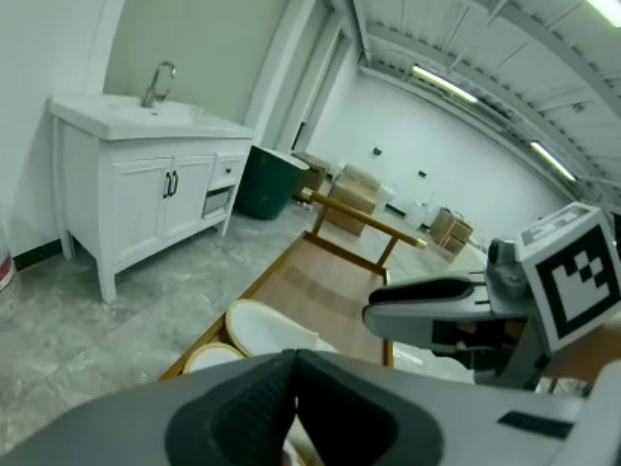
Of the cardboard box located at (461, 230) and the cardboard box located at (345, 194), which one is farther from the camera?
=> cardboard box located at (461, 230)
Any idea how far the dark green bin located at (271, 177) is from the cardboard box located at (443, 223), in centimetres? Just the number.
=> 371
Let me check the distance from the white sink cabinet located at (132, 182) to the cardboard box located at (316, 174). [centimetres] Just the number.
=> 236
